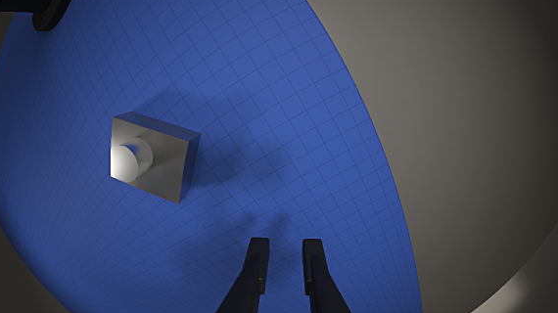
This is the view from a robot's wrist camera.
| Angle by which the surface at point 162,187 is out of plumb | 90 deg |
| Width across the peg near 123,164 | 1.1 inches |
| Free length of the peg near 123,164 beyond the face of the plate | 0.9 inches |
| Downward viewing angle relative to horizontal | 71 deg |
